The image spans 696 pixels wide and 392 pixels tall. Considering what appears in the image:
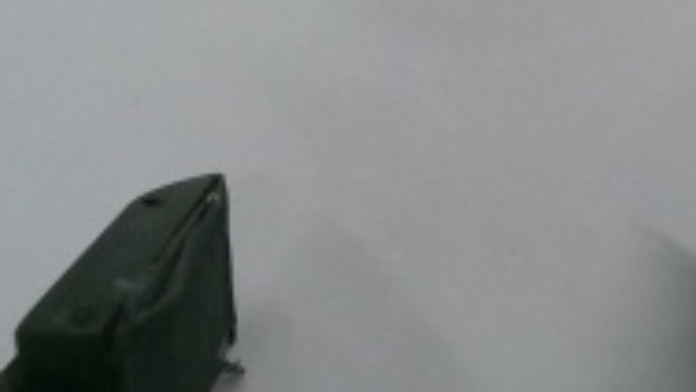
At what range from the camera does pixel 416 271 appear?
11.2 centimetres

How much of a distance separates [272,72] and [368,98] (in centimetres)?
1.7

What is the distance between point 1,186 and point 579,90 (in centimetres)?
9.1

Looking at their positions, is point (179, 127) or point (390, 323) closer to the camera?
point (390, 323)

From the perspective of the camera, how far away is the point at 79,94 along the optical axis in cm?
13.5

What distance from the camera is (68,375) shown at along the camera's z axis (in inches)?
2.60

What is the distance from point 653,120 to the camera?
122 millimetres

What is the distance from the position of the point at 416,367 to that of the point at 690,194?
0.05 meters

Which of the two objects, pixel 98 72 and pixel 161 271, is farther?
pixel 98 72

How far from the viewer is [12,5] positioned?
5.82 inches

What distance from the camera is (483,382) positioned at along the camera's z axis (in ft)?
0.34

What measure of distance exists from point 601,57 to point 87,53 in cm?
8.6

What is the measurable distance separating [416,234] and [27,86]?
70 mm

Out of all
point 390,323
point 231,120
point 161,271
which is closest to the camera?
point 161,271

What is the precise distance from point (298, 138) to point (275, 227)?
0.052 feet

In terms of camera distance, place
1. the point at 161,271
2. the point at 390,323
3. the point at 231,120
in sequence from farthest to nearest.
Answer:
the point at 231,120 > the point at 390,323 > the point at 161,271

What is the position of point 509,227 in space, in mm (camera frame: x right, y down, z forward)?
(23, 5, 115)

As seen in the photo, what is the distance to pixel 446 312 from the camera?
10.9 cm

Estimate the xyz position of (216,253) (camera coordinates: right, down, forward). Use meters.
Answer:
(-0.014, 0.006, 0.088)

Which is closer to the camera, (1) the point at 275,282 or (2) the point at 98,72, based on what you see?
(1) the point at 275,282

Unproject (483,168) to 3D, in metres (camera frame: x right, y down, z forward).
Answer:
(0.021, -0.004, 0.120)

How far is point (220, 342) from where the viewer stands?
0.10 m

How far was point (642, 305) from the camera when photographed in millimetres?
107
